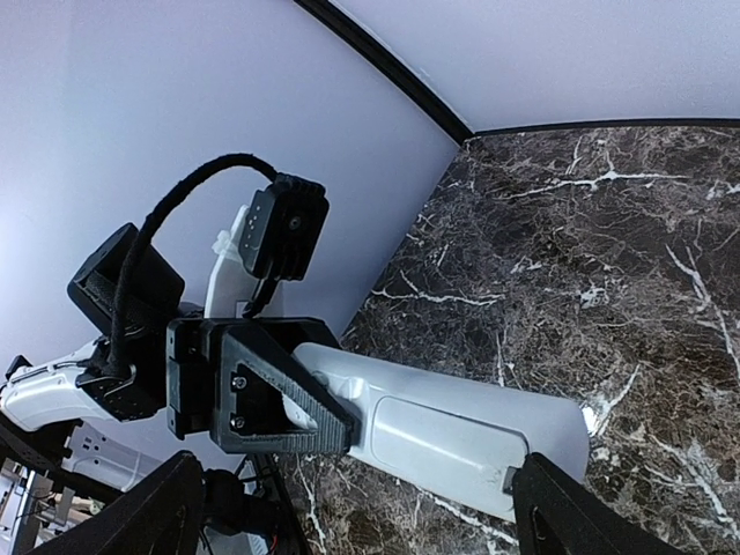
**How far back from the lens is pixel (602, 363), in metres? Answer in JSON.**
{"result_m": 0.310}

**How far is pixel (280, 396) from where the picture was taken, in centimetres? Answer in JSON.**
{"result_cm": 19.1}

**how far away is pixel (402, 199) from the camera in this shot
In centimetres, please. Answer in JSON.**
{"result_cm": 75.1}

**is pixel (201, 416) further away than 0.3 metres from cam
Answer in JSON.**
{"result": false}

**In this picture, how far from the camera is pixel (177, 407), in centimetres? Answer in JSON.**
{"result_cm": 18.3}

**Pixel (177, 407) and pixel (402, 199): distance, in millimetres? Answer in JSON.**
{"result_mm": 635}

